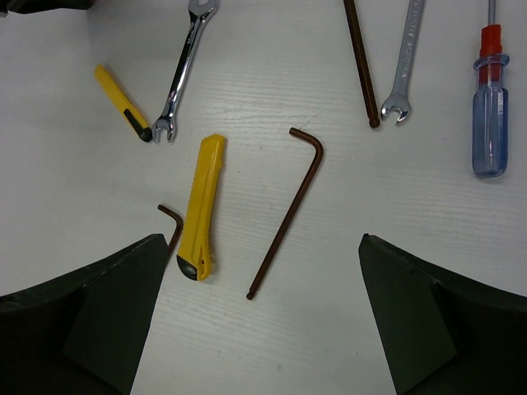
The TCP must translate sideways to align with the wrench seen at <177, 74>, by 7.9 cm to the left.
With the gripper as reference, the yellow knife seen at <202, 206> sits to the left.
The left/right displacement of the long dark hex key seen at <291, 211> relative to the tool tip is 2.4 cm to the right.
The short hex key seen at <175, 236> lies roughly 16.5 cm from the fingertips.
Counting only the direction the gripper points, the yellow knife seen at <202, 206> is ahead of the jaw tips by 9.3 cm.
